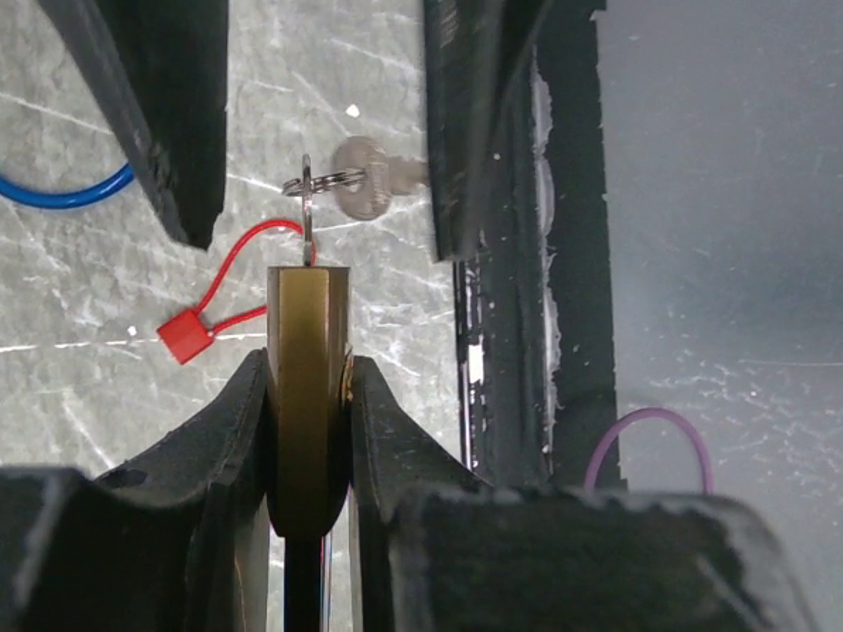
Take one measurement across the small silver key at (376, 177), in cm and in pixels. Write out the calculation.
Physical size ≈ 5.5 cm
Endpoints: (358, 218), (386, 155)
Apparent size = √((386 − 358)² + (218 − 155)²) = 69 px
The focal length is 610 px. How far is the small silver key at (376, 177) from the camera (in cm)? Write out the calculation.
Distance from the camera = focal length × physical size ÷ apparent size = 610 × 5.5 ÷ 69 = 48.6 cm
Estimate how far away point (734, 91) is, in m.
0.491
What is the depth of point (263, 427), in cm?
10.2
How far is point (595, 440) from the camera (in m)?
0.490
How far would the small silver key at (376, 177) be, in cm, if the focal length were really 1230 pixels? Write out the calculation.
Distance from the camera = focal length × physical size ÷ apparent size = 1230 × 5.5 ÷ 69 = 98.0 cm
